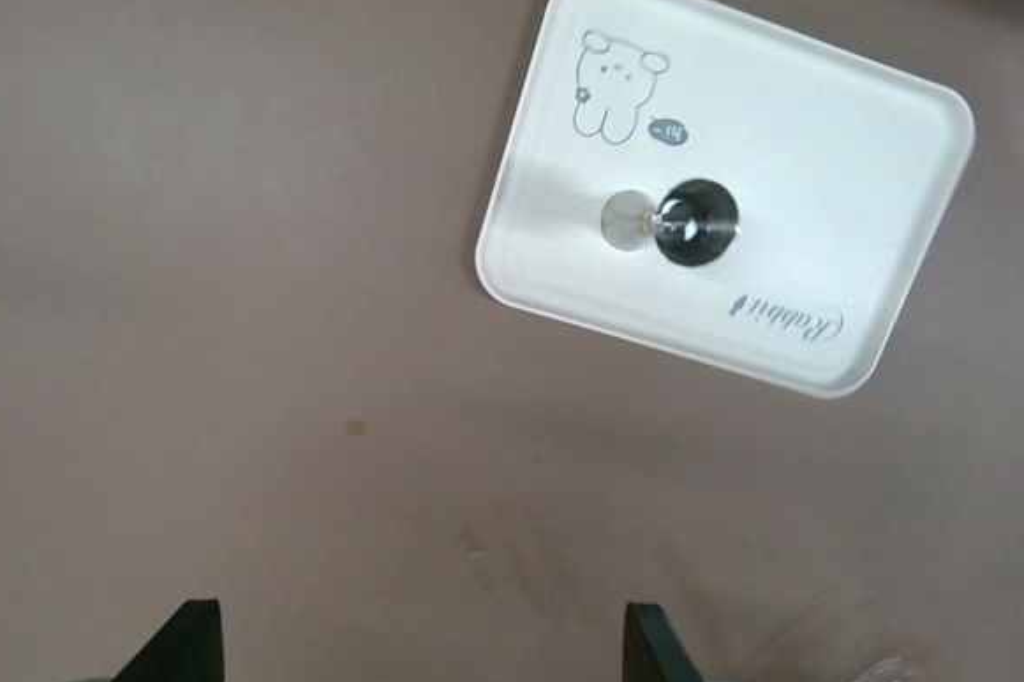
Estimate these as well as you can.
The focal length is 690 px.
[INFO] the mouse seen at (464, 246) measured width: Not in this picture.
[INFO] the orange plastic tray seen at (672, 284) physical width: No orange plastic tray in view.
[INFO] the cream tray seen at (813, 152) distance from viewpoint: 47.0 centimeters.
